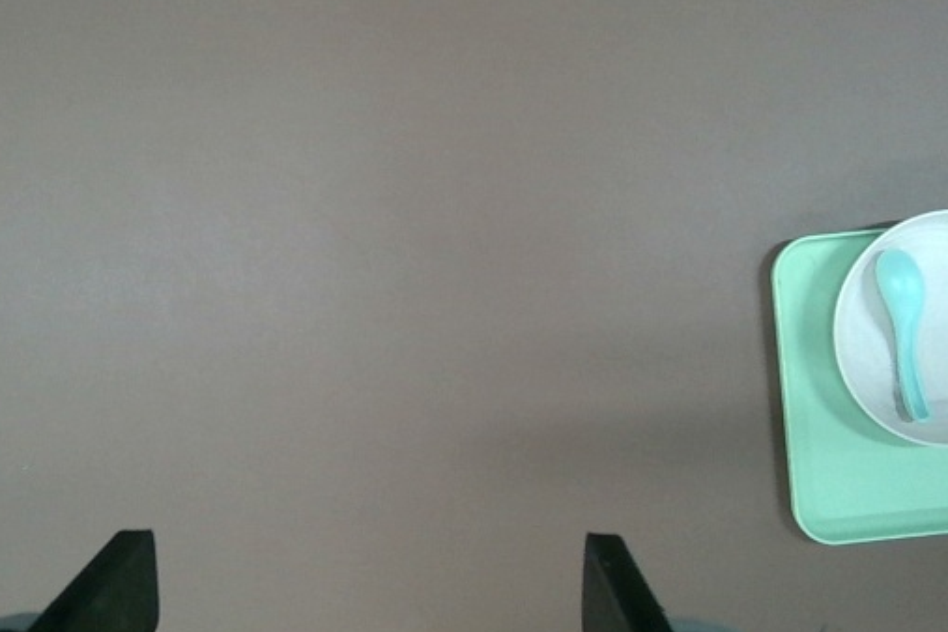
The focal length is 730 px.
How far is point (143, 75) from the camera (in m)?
0.611
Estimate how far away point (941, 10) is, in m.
0.614
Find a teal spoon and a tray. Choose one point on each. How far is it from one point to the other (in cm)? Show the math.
Teal spoon: at (898, 275), depth ~ 60.8 cm
Tray: at (864, 485), depth ~ 62.0 cm
Difference across the image ~ 18.1 cm
Depth difference = 62.0 - 60.8 = 1.2 cm
Straight-line distance = sqrt(difference across the image**2 + depth difference**2) = sqrt(18.1**2 + 1.2**2) = 18.1 cm
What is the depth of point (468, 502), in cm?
62.1
